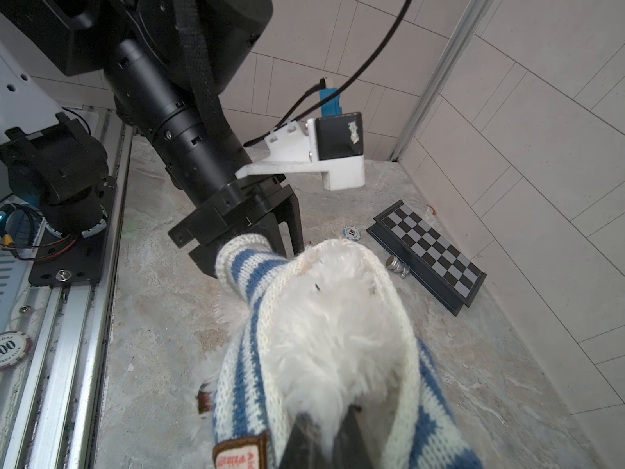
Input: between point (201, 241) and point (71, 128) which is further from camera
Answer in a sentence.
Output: Point (71, 128) is further away.
